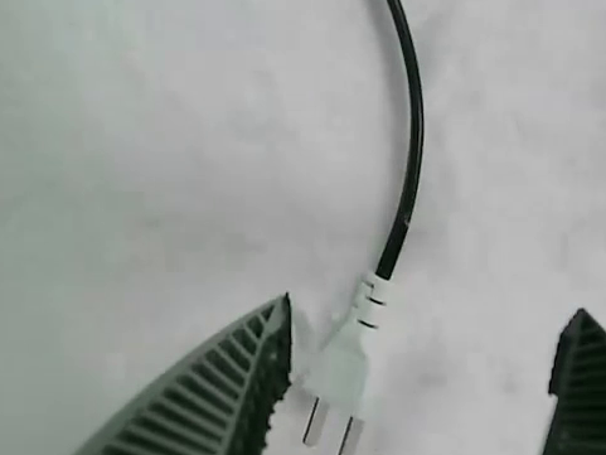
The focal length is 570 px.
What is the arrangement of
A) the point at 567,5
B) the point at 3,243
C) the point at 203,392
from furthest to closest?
the point at 3,243 > the point at 567,5 > the point at 203,392

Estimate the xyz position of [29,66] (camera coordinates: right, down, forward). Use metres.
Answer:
(-0.081, -0.048, 0.172)

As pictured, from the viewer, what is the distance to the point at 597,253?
162 millimetres

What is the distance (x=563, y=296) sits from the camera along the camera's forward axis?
0.167m

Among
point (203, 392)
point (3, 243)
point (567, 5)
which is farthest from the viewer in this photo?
point (3, 243)

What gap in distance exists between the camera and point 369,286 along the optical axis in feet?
0.571

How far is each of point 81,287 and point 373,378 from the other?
98 millimetres

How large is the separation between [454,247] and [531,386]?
0.167 ft

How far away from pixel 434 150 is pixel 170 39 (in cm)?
8.2

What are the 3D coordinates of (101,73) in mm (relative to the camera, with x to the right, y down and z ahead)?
(-59, -45, 170)

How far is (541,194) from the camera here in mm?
160

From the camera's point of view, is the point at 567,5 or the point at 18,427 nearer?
the point at 567,5

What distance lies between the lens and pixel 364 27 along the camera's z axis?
15.6cm

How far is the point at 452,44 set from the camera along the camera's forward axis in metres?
0.154

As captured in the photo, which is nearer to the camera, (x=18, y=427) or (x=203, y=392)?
(x=203, y=392)

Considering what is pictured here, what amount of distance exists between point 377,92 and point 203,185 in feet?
0.193

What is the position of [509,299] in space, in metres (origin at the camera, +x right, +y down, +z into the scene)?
(0.062, 0.022, 0.169)

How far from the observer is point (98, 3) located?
0.165 m

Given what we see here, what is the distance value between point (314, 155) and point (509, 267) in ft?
0.219

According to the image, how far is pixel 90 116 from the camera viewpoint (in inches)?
6.83

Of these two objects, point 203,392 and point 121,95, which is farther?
point 121,95

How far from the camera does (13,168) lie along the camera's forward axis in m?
0.181

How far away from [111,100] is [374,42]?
0.261ft
